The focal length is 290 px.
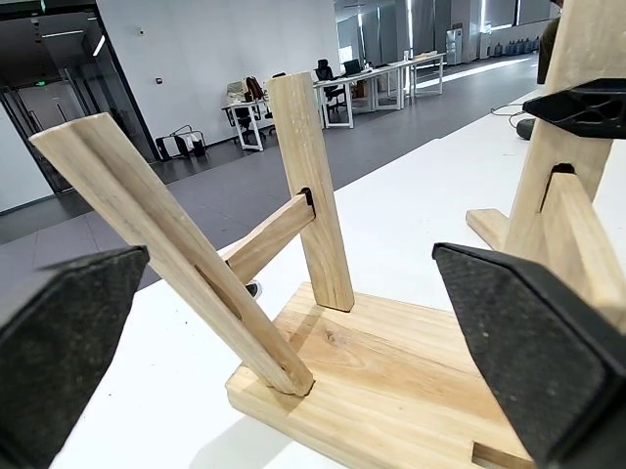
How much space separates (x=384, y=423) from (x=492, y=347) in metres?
0.158

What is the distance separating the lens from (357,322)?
28.5 centimetres

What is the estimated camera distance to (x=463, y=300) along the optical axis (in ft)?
0.267

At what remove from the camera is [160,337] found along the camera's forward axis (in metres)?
0.357

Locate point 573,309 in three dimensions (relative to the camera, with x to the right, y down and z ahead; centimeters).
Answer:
(4.7, 1.1, 5.2)

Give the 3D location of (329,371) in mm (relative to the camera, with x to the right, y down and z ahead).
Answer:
(15, 102, 242)

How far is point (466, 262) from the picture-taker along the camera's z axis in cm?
7.8

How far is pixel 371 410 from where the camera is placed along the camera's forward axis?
20.7cm

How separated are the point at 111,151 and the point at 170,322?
11.76 inches

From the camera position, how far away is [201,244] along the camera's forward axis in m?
0.168

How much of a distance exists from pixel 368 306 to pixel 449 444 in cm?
13.9

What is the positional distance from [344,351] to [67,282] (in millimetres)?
228

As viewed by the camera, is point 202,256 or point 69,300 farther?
point 202,256

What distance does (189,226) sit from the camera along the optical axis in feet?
0.533

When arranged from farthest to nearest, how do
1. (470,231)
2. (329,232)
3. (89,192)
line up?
1. (470,231)
2. (329,232)
3. (89,192)

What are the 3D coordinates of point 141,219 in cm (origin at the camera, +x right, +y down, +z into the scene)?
(-8.4, -1.4, 14.8)

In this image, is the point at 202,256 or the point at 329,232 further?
the point at 329,232

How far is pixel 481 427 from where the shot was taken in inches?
7.26

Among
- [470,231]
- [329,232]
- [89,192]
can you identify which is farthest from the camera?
[470,231]

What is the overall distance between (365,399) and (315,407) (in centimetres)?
3.7

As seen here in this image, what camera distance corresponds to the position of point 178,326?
369mm

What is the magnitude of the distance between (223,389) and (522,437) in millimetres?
266

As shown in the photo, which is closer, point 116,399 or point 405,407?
point 405,407
